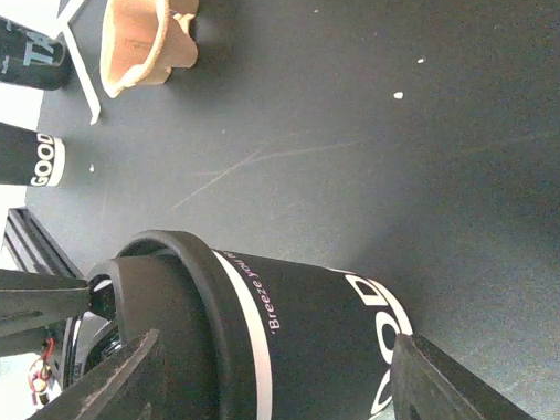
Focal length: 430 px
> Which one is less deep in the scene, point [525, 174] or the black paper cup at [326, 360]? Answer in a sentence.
That would be the black paper cup at [326, 360].
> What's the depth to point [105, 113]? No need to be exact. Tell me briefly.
0.45m from the camera.
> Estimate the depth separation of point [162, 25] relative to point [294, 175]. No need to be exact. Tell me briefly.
Just about 0.04m.
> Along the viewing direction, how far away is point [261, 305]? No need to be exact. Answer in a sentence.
I'd say 0.12m.
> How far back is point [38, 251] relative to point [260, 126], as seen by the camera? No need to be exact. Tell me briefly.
Around 0.29m, I think.
